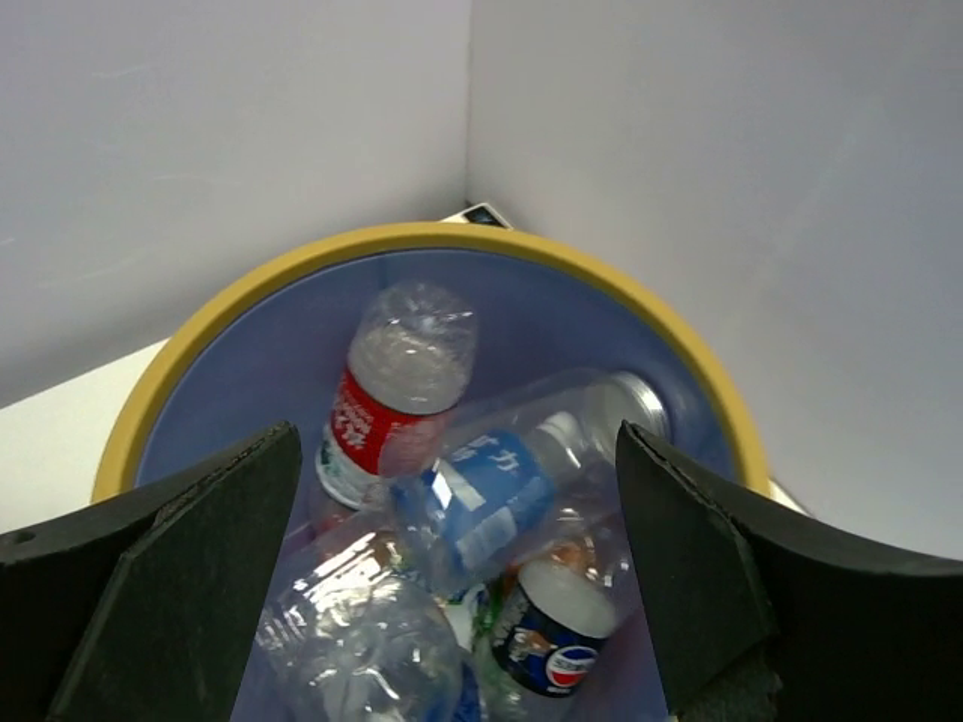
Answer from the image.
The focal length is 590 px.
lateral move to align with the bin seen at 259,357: Left 101 millimeters
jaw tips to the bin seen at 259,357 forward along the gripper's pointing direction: 100 millimeters
